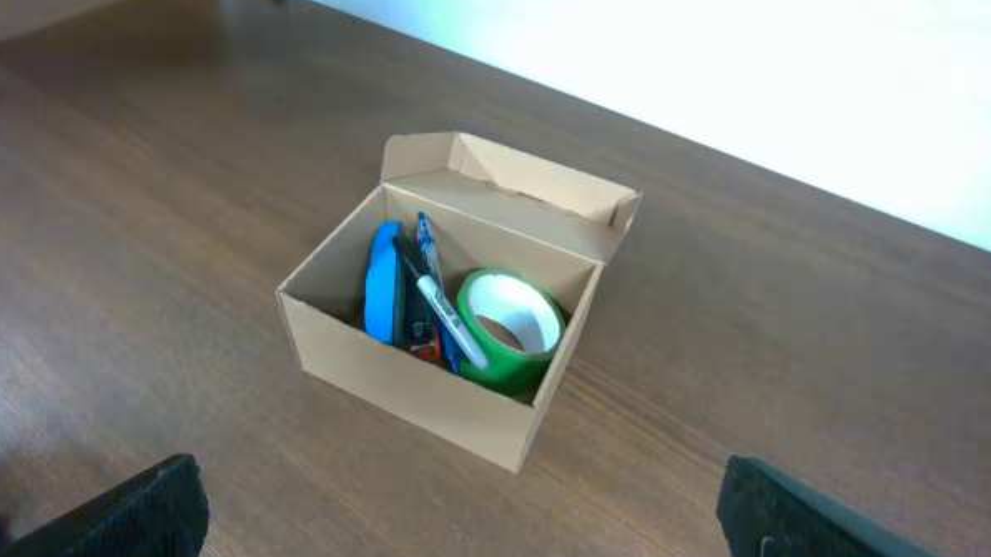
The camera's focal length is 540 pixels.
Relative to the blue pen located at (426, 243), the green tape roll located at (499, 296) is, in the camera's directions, 5.8 cm to the right, 4.2 cm down and 1.4 cm forward.
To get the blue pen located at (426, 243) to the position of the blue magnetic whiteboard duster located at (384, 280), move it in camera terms 2.9 cm to the left, 2.9 cm down and 2.3 cm back.
